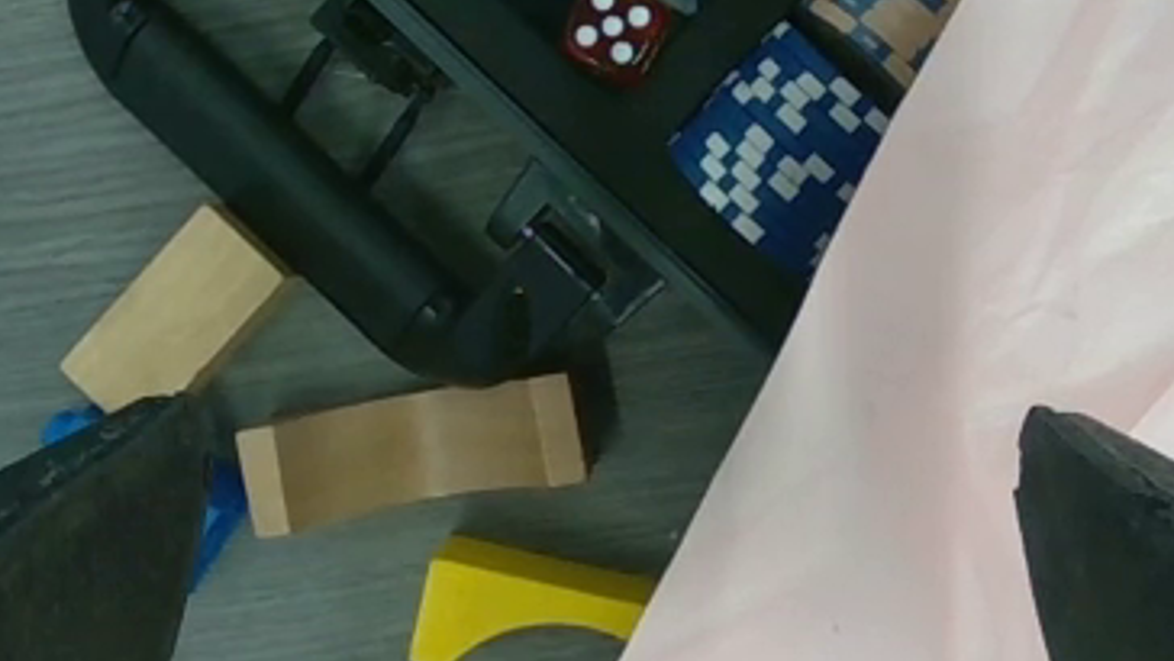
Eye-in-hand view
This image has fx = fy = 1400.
### If you number the objects in this photo along a horizontal line so that the yellow block at pixel (504, 591) gets a smaller number than the wooden block at pixel (172, 327), do you start counting from the right or left?
right

### If this photo were mirrored top-to-bottom, would the wooden block at pixel (172, 327) appear on the left or right of the yellow block at pixel (504, 591)?
left

### If you convert top-origin pixel y to y-up coordinates using y' = height - y, which has the larger y', the wooden block at pixel (172, 327) or the yellow block at pixel (504, 591)?
the wooden block

